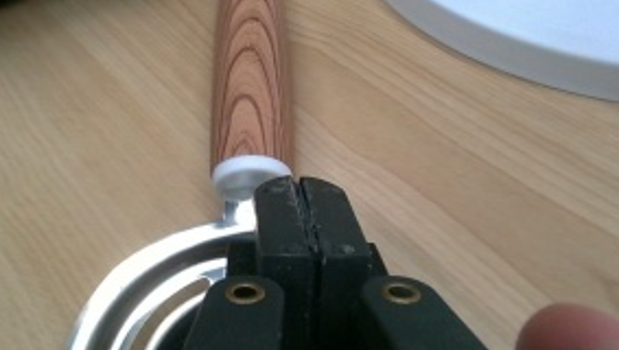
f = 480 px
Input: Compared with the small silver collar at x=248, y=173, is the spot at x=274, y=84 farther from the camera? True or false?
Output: true
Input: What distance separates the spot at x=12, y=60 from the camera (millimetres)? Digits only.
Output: 176
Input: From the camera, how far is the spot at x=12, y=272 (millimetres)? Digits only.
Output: 123
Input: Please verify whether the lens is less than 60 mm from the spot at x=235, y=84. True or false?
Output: false
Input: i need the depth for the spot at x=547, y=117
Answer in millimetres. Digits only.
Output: 139
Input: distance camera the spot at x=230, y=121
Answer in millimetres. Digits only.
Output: 128
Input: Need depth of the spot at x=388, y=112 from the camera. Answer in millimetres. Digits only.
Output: 145
